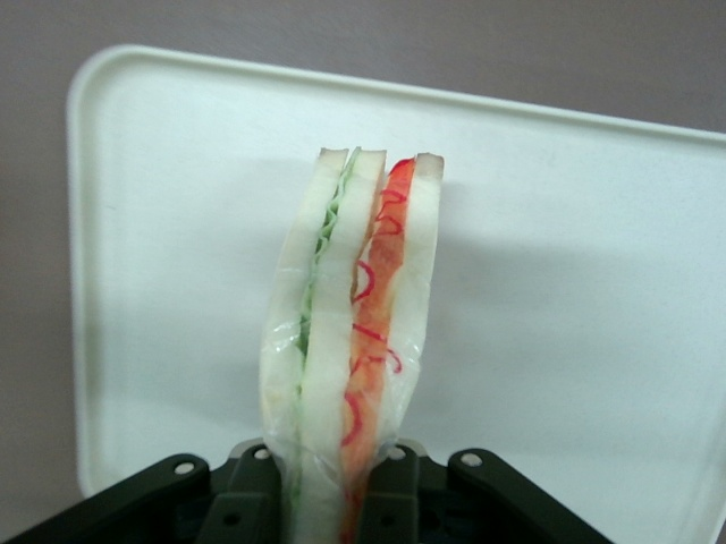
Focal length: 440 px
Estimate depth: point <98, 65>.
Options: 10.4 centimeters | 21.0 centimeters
21.0 centimeters
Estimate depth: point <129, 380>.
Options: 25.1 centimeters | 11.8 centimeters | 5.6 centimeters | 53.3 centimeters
25.1 centimeters
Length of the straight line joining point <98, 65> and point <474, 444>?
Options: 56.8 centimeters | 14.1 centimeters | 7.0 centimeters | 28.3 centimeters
28.3 centimeters
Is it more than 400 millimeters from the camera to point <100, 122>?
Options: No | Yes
No
